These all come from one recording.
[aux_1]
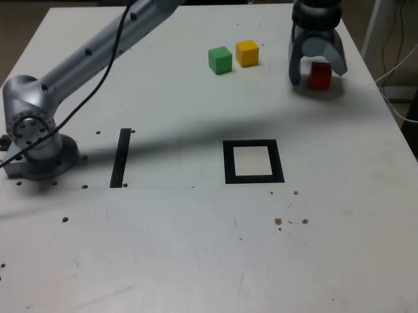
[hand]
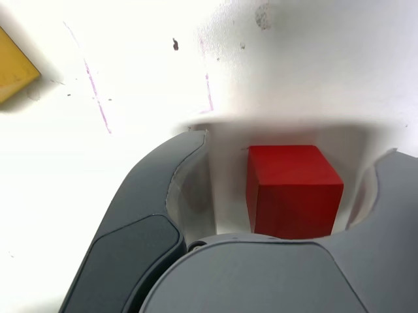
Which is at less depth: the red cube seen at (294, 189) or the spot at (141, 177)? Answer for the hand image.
the spot at (141, 177)
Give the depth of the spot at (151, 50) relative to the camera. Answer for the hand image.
0.127 m
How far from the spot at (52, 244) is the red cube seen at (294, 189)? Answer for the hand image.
0.191 m
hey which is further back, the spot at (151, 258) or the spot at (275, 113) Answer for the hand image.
the spot at (275, 113)
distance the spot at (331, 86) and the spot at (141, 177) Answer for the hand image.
0.107 m
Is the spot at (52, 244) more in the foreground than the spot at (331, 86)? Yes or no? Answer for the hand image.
no
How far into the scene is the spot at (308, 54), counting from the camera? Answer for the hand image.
0.125 m
